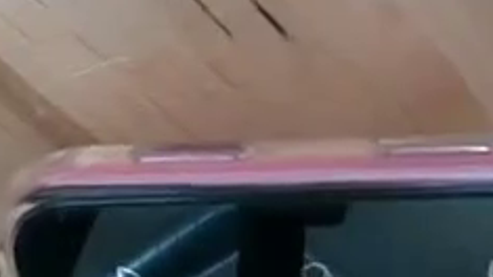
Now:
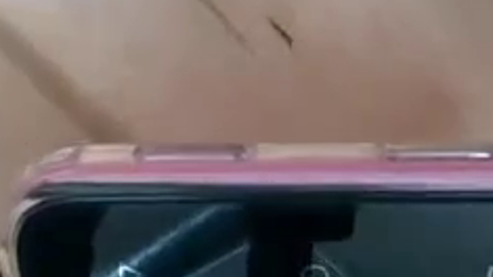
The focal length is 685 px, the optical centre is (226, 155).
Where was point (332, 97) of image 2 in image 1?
[333, 90]
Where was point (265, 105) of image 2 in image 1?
[256, 102]
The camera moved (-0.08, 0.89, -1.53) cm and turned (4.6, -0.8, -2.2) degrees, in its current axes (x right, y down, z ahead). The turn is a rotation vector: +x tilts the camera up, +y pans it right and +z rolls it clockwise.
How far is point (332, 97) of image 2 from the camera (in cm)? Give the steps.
In image 1: (333, 90)
Lens distortion: small
Corrected for the turn = (333, 90) rotated by (-4.6, 0.8, 2.2) degrees = (344, 149)
Parallax in y = 149 − 97 = 52 px
Pixels from centre = 149 − 155 = -6 px
Depth = (focal length × move down − pixels from centre × move ahead) / parallax = (685 × 0.89 − (-6) × (-1.53)) / 52 = (609.65 − 9.18) / 52 = 600.47 / 52 = 11.5 cm
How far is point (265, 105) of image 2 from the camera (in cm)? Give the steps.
In image 1: (256, 102)
Lens distortion: small
Corrected for the turn = (256, 102) rotated by (-4.6, 0.8, 2.2) degrees = (266, 158)
Parallax in y = 158 − 105 = 53 px
Pixels from centre = 158 − 155 = 3 px
Depth = (focal length × move down − pixels from centre × move ahead) / parallax = (685 × 0.89 − 3 × (-1.53)) / 53 = (609.65 − (-4.59)) / 53 = 614.24 / 53 = 11.6 cm
